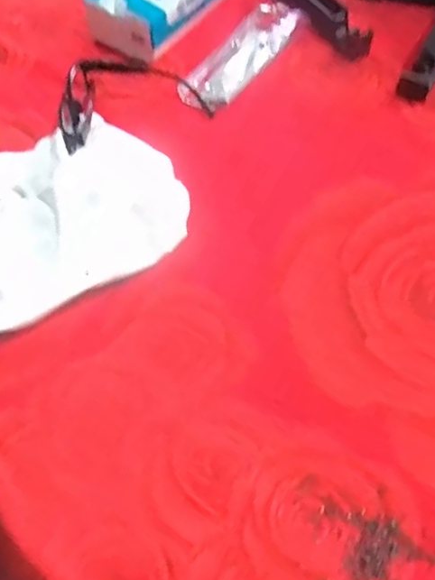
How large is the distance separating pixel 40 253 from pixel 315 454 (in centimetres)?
24.2

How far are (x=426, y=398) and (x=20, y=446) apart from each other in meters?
0.272

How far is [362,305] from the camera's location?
39.9 centimetres

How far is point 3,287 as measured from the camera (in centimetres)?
38.6

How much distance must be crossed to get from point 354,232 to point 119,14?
0.319 m

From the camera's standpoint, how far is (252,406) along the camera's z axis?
14.32 inches

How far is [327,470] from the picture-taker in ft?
1.129

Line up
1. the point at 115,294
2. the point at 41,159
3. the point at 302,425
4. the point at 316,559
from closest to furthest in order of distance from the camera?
the point at 316,559 < the point at 302,425 < the point at 115,294 < the point at 41,159

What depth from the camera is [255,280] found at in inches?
16.30

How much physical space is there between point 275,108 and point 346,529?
363 mm

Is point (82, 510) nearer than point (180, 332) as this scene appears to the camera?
Yes

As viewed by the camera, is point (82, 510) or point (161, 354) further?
point (161, 354)

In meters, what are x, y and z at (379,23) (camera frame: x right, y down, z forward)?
(0.175, -0.289, 0.566)

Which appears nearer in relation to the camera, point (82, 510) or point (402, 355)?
point (82, 510)

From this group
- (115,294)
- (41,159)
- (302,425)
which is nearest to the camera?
(302,425)

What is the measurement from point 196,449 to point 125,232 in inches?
6.73

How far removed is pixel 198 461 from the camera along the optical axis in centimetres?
34.7

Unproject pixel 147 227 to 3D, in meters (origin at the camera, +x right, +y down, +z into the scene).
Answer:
(-0.056, -0.050, 0.422)

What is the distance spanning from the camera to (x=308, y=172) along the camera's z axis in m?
0.466

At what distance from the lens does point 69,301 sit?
0.384 metres

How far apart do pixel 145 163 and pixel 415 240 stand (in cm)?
22.8

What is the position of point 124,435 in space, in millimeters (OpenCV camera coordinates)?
(-61, 96, 357)

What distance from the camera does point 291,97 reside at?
0.510 metres
